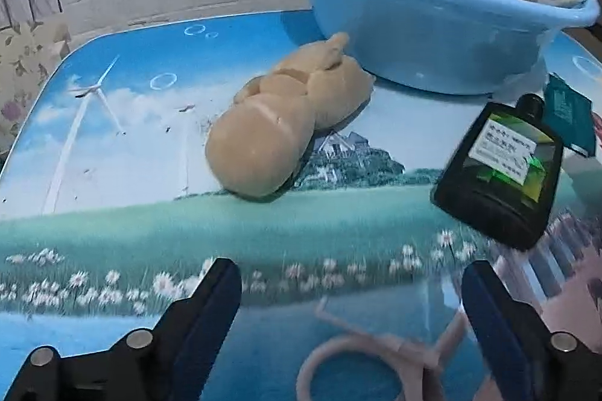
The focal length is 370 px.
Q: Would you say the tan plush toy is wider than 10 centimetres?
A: Nope.
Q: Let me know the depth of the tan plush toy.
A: 18.7 centimetres.
